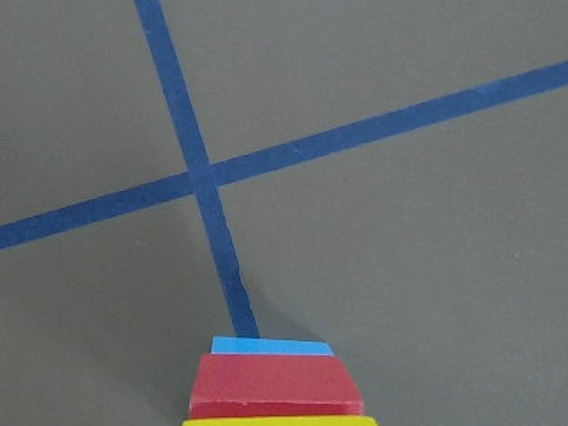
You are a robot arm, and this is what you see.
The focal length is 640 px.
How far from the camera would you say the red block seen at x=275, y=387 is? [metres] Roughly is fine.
~0.20 metres
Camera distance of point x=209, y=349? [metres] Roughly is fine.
~0.28 metres
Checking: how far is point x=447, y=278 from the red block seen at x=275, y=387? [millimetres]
~115 millimetres
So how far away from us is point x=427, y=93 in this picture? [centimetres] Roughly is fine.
~28 centimetres
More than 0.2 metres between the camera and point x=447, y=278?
yes
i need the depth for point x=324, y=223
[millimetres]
~278 millimetres
